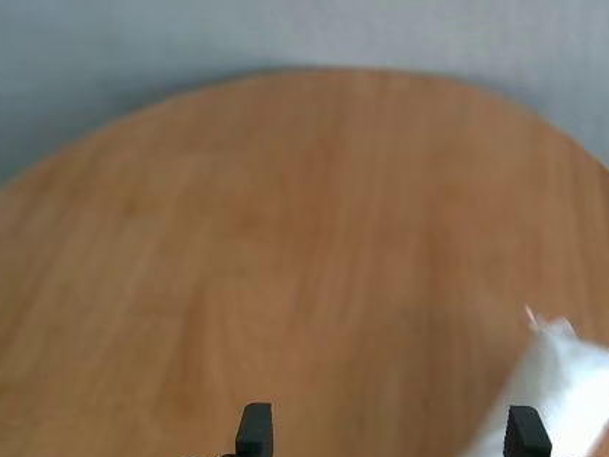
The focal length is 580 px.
camera to the sandbag seen at (567,392) distance pls
A: 11.1cm
B: 34.4cm
C: 23.6cm
D: 16.2cm
Answer: C
What is the Euclidean distance between the sandbag seen at (567,392) and point (289,198)?
A: 7.6cm
B: 48.0cm
C: 14.0cm
D: 25.9cm
Answer: D
For the log: distance between point (422,322) and point (352,268)?
A: 4.6cm
B: 6.5cm
Answer: B
i need the depth for point (289,198)
A: 44.4cm
B: 26.2cm
Answer: A
checking depth order, point (345,230) or point (268,12) nearer the camera?
A: point (268,12)
B: point (345,230)
Answer: B
